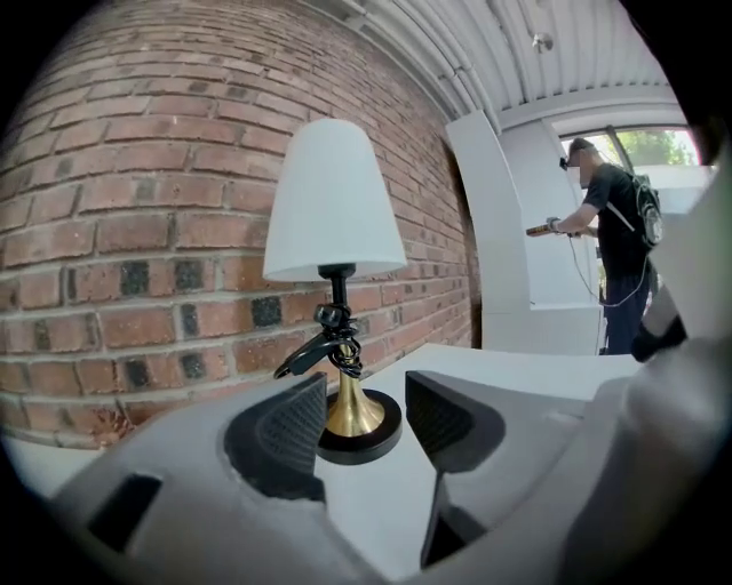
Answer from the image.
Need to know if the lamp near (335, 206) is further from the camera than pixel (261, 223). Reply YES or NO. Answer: NO
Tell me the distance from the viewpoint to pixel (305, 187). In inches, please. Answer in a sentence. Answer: The depth is 5.3 inches.
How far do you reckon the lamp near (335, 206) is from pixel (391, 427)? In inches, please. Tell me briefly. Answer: About 9.7 inches.
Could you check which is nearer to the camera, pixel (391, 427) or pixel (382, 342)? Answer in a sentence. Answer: Pretty sure it's pixel (391, 427).
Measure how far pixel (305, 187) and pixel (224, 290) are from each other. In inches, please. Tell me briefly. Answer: roughly 6.8 inches
